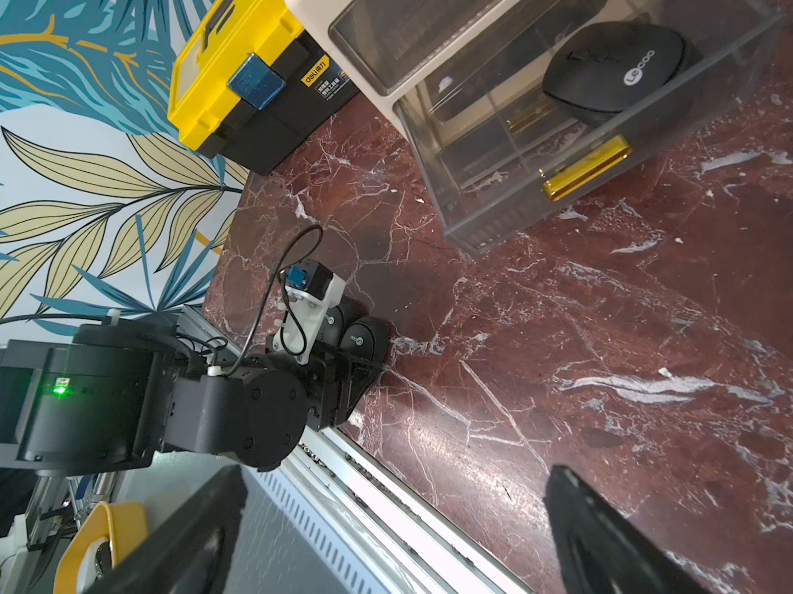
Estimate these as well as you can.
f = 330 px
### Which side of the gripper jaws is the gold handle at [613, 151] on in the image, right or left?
Right.

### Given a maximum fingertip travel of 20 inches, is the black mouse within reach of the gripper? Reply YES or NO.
YES.

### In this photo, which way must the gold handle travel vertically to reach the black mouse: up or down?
Up.

